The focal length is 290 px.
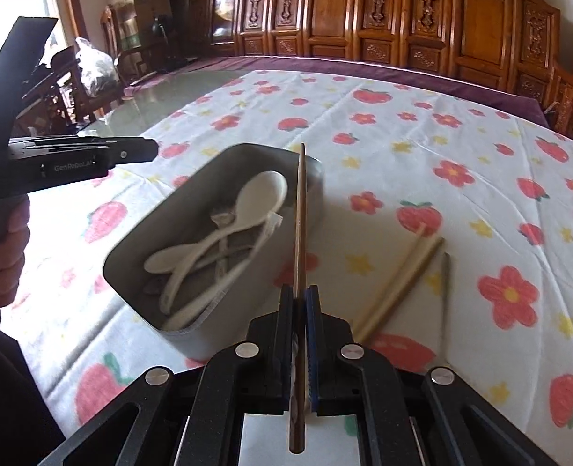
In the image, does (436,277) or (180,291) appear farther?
(180,291)

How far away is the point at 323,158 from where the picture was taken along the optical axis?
1.208 feet

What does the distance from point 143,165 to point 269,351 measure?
43.8 cm

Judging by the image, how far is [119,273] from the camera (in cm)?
22.6

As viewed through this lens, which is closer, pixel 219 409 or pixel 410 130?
pixel 219 409

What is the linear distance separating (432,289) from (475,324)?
5.0cm

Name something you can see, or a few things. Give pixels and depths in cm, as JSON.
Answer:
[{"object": "grey metal tray", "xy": [245, 160], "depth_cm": 32.0}, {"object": "brown chopstick", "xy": [301, 212], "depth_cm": 16.0}, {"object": "white spoon", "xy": [263, 193], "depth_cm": 28.7}, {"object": "metal spoon", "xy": [444, 296], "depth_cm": 21.3}]

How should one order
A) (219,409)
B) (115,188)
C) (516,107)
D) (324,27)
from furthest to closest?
(324,27) > (516,107) > (115,188) > (219,409)

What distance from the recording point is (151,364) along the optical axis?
20.3cm

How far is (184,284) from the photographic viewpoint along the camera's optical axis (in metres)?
0.254

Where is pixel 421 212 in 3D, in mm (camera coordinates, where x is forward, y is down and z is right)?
(282, -21, 143)

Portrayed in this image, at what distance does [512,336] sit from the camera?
0.173m

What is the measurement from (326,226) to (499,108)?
870 mm

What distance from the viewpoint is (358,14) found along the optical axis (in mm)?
991

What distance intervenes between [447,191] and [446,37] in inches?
40.55

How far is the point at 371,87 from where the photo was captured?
546 mm

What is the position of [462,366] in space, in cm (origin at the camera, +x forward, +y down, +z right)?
(17.0, 10.1, 13.0)

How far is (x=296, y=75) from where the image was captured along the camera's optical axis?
2.131 ft
